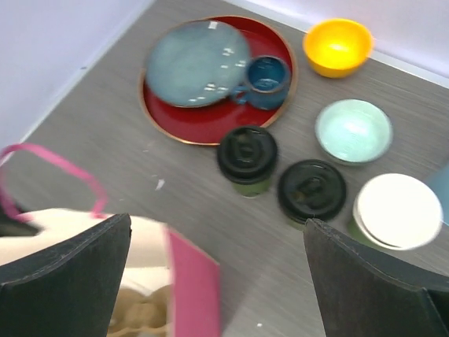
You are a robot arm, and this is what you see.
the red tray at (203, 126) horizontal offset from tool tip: left by 0.033 m
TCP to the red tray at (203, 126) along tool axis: 0.377 m
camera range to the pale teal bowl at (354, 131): 0.505 m
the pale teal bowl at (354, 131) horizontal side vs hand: right
